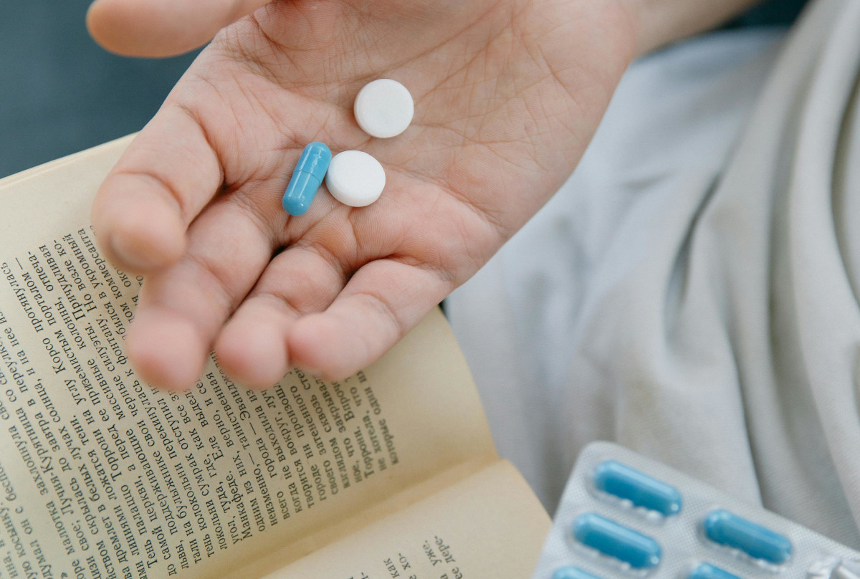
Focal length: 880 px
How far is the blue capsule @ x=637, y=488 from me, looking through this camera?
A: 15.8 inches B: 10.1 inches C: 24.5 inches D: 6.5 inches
D: 6.5 inches
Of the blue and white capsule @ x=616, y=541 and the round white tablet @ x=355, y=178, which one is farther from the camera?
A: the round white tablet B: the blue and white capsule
A: the round white tablet
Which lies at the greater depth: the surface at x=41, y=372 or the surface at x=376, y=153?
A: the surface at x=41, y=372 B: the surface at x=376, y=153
B: the surface at x=376, y=153
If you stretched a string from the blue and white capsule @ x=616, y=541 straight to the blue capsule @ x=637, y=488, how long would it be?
0.4 inches
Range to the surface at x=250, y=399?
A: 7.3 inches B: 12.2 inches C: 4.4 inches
A: 7.3 inches
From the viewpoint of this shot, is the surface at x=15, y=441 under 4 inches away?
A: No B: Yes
A: No
